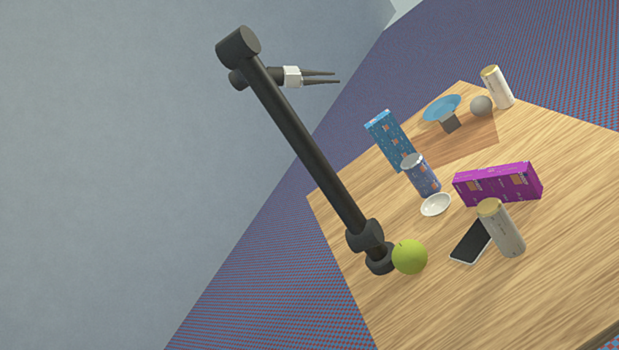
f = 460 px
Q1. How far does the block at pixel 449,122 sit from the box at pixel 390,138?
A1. 0.7 feet

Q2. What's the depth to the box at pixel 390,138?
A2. 4.7 feet

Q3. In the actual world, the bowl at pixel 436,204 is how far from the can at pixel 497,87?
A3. 1.3 feet

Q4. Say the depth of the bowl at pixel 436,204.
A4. 4.0 feet

